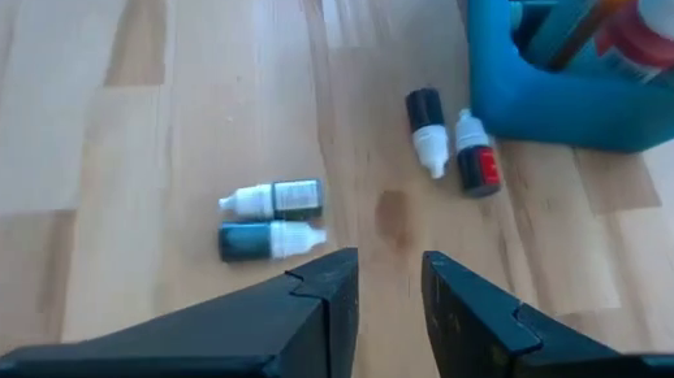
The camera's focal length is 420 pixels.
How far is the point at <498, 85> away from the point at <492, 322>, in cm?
15.8cm
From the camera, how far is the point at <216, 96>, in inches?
9.4in
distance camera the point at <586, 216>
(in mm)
221mm
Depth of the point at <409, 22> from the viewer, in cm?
26.6cm
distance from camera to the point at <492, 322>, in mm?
66mm
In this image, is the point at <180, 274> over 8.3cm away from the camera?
Yes
